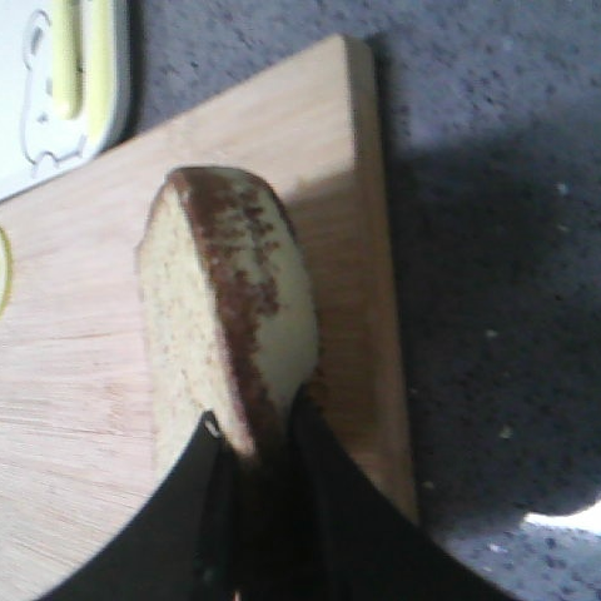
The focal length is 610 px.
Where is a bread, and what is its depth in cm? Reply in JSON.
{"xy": [226, 288], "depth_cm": 10.0}
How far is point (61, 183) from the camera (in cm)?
32.7
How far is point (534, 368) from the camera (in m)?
0.165
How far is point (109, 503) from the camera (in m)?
0.281
